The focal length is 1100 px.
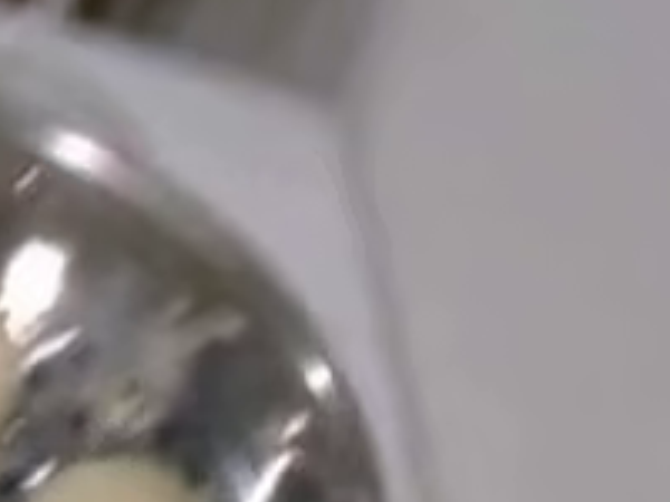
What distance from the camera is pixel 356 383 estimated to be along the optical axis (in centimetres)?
70.3

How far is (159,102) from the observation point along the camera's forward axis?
82.2cm

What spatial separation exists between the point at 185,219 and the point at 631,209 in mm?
260

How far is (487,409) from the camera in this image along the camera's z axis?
0.637 metres

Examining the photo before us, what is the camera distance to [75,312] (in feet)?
1.408

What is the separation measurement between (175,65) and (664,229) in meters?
0.458

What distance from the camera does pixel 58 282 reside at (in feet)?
1.410

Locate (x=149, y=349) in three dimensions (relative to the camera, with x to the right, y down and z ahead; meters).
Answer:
(-0.073, 0.039, 0.429)

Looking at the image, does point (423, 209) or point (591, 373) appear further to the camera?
point (423, 209)

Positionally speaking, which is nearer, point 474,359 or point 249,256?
point 249,256

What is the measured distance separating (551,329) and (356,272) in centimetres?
21.1

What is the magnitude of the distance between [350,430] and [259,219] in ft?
1.402

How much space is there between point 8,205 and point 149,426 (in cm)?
10.0

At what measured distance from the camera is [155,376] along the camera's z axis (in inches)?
16.75

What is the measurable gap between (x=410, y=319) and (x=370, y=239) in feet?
0.300

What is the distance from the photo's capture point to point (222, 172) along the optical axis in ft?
2.611

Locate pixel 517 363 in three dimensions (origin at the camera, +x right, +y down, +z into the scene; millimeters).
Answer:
(103, 64, 620)

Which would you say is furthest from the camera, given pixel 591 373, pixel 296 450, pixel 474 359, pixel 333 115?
pixel 333 115

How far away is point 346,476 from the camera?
1.150 ft

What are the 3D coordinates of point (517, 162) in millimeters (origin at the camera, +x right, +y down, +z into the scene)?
(110, -52, 674)

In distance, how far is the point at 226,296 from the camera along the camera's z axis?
0.399 meters

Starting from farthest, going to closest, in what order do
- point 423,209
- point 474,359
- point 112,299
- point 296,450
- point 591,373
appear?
point 423,209
point 474,359
point 591,373
point 112,299
point 296,450

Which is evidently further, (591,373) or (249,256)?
(591,373)
